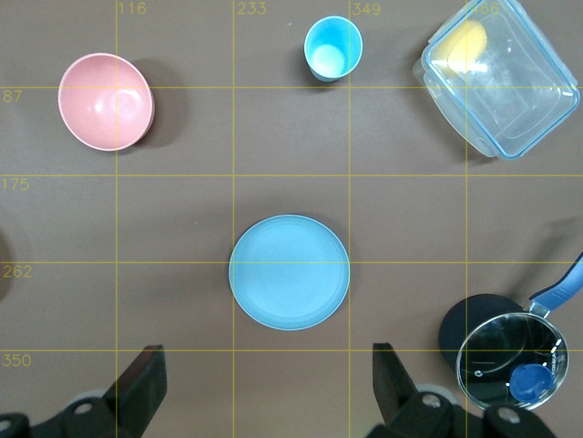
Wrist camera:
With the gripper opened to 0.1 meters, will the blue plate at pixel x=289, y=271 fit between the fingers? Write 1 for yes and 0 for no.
0
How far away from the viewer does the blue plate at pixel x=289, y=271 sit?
0.600 meters
